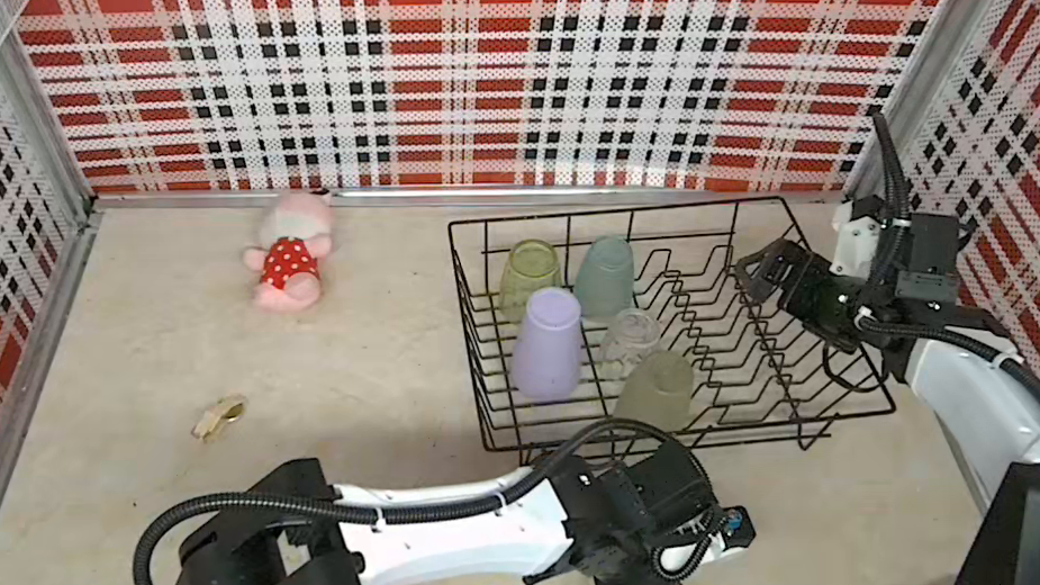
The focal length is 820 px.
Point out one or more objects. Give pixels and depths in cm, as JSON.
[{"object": "pink plush toy polka dress", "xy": [294, 230], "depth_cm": 110.7}]
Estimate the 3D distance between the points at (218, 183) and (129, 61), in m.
0.242
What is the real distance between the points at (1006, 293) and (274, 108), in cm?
96.0
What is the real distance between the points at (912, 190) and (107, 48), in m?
1.115
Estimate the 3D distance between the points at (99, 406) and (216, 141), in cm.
41.3
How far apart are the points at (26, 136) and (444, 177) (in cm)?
59.7
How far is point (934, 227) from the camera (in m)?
0.693
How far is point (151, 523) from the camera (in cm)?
47.2
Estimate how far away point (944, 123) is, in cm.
108.5
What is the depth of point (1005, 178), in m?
0.971
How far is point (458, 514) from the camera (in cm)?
52.3
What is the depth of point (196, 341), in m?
1.084
